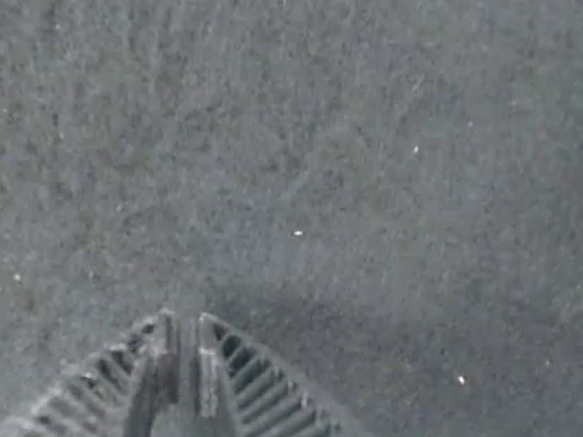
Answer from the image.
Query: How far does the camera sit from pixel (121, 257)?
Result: 13.2 centimeters.
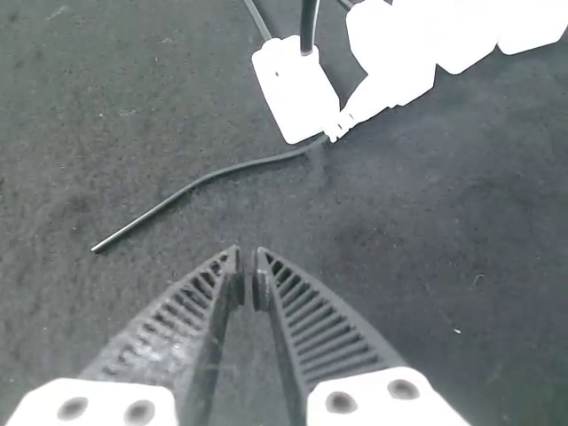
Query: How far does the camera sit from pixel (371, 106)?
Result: 19.4 centimeters.
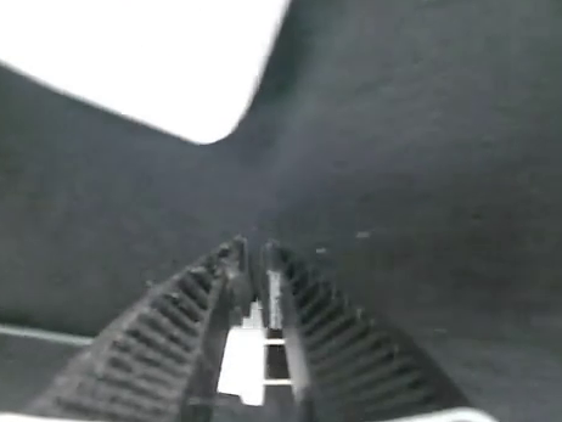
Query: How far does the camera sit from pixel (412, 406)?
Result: 8.5 centimeters.
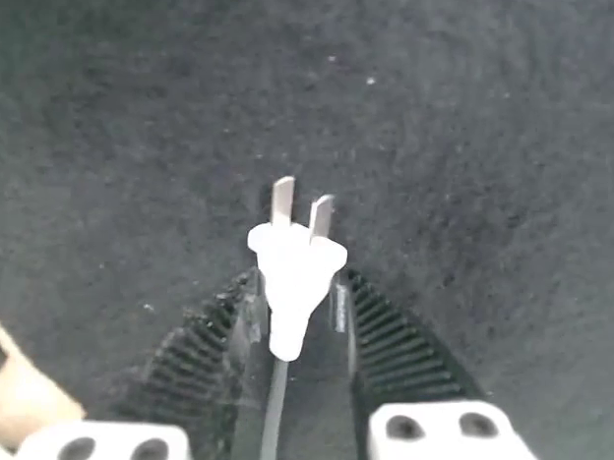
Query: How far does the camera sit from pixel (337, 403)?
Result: 14.9 centimeters.
